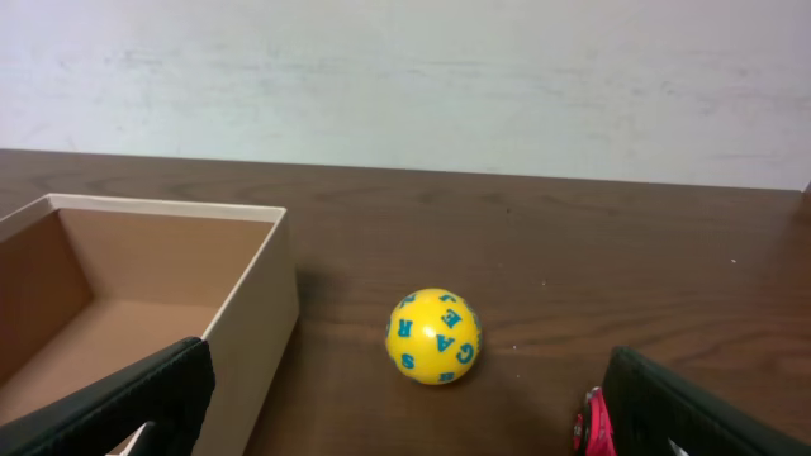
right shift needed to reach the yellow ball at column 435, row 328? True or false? True
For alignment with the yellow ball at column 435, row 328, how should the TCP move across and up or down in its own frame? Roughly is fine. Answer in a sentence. Aligning the claw with the yellow ball at column 435, row 328 in gripper coordinates takes 1in right and 4in down.
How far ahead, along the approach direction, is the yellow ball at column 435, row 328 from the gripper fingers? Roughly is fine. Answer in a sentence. Ignoring sideways offset, the yellow ball at column 435, row 328 is ahead of the fingertips along the gripper's pointing direction by 5in.
